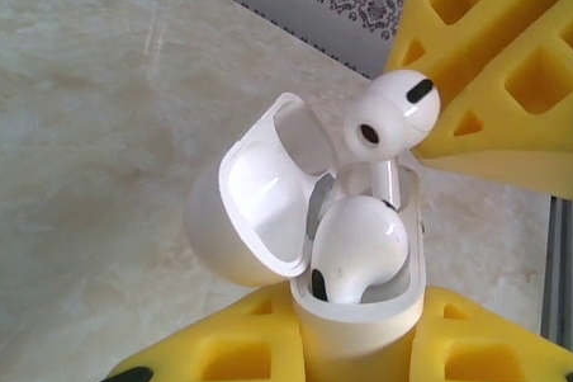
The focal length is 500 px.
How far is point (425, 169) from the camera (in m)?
0.58
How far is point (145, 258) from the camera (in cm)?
34.6
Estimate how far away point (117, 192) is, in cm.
38.1
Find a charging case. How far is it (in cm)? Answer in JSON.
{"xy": [259, 199], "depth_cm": 8.4}
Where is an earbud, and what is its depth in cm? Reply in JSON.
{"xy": [360, 237], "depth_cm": 7.8}
